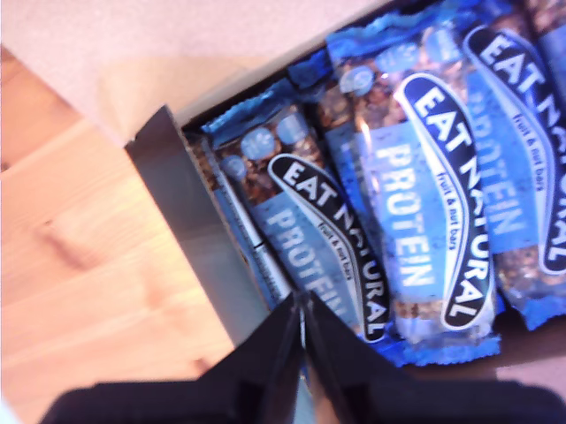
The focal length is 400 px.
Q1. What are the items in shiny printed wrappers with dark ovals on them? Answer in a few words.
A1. Fruit and nut protein bars

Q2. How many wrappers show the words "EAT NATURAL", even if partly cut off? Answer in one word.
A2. Three

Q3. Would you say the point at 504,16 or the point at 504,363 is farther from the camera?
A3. point at 504,363

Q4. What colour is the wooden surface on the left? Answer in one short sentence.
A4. The wooden surface is light orange-brown.

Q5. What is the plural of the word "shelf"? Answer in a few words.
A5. Shelves

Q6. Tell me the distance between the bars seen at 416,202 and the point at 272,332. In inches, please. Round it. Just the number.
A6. 3

